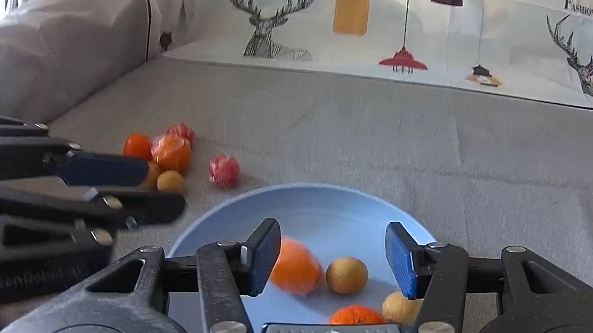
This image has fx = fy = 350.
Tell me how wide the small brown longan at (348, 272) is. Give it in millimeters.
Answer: 29 millimeters
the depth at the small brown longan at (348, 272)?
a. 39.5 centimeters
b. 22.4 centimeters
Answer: b
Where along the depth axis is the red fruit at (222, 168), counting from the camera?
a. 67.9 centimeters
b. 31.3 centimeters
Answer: b
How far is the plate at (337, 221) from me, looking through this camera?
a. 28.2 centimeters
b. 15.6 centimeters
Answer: a
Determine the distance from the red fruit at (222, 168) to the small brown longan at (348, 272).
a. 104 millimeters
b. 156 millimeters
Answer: b
